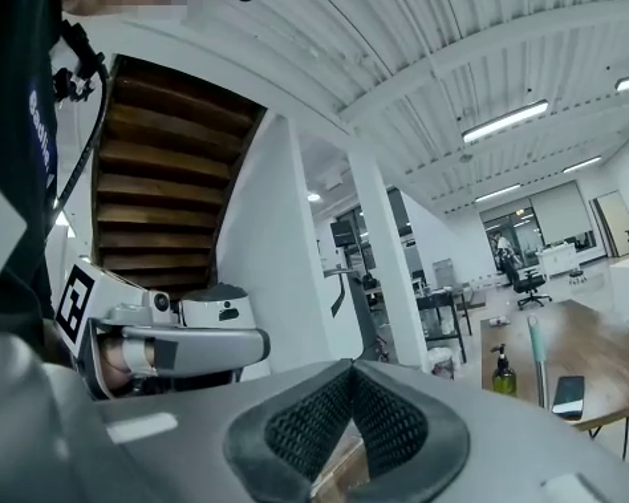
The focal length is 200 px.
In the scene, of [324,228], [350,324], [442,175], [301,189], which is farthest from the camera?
[324,228]

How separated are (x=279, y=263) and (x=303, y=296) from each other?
34.8 cm

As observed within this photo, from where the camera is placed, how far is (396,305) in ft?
5.595

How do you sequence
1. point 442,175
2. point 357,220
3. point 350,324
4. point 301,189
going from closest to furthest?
point 301,189 < point 350,324 < point 442,175 < point 357,220

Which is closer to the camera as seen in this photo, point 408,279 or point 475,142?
point 408,279

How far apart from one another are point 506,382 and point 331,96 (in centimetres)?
229.3

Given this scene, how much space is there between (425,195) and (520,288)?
2674mm

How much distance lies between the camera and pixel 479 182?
3.648 meters

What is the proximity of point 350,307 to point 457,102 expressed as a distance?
2.584m

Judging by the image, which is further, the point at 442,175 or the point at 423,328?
the point at 442,175

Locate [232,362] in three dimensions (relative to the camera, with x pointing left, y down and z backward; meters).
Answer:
(0.059, 0.075, -0.126)

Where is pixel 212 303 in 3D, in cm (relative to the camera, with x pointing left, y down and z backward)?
(76.9, 37.6, -144.3)

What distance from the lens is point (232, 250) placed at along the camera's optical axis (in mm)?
2221

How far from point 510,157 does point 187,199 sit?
519.3 centimetres

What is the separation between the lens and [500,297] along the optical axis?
11.133ft

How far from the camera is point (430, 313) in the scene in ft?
8.513

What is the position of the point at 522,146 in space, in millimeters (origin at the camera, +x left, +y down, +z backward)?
(-3643, -2030, -2214)

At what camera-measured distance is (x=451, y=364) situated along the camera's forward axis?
1458 mm

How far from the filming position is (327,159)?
6447 millimetres

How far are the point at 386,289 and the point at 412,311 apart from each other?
1.018 ft

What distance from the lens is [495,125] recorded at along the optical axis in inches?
58.97

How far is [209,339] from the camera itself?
0.402 feet

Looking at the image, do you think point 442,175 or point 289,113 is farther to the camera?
point 442,175
